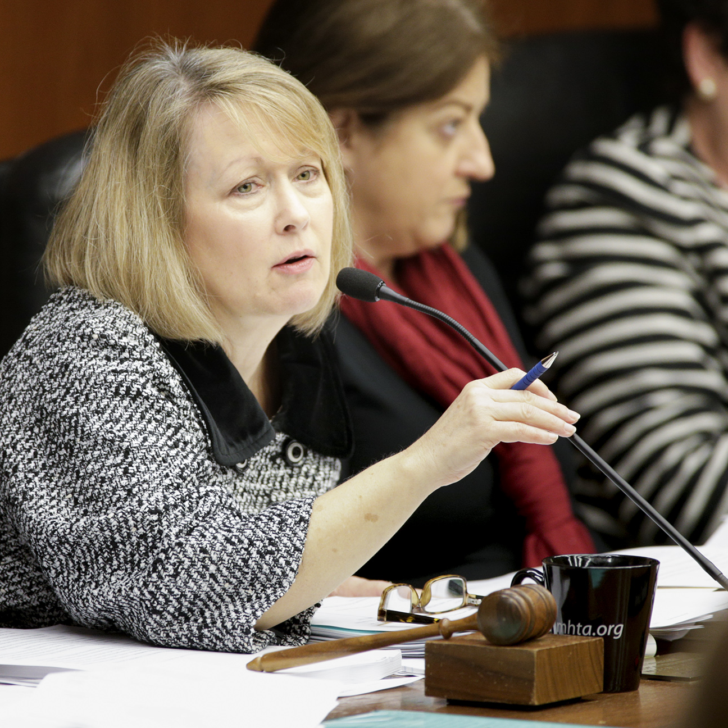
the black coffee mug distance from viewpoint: 1.29 m
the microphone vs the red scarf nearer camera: The microphone
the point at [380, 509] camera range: 1.48 m
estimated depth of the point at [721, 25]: 2.63 m
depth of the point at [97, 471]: 1.48 m
